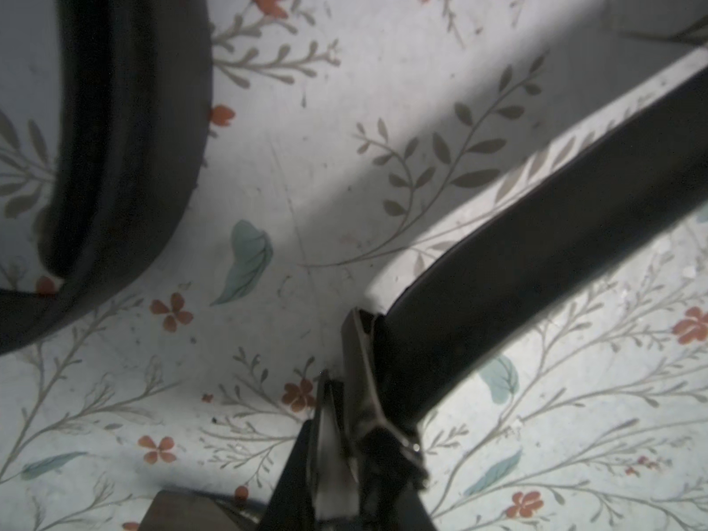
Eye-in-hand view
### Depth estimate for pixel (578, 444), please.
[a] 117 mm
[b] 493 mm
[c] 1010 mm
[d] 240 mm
a

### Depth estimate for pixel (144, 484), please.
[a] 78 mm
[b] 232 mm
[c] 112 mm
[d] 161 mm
c

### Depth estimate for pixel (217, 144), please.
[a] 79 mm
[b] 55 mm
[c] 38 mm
a

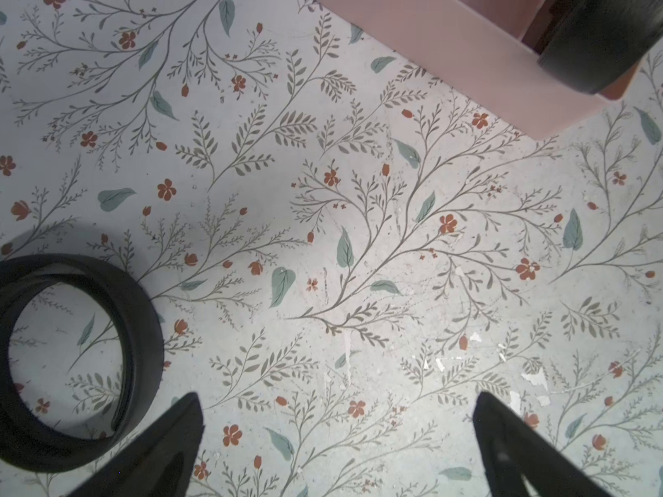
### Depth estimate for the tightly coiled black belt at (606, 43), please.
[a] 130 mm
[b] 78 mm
a

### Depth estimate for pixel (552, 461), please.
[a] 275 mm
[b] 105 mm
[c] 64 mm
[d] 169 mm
c

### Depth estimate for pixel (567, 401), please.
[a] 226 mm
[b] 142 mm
a

